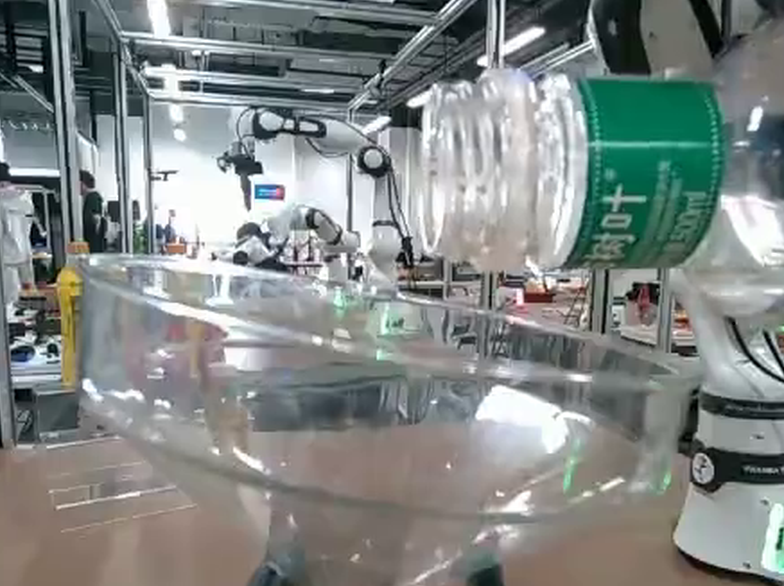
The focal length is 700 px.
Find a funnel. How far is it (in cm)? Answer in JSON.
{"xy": [402, 441], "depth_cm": 10.5}
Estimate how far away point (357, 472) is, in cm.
10.4
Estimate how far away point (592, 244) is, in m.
0.216
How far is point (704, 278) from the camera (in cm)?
22.7
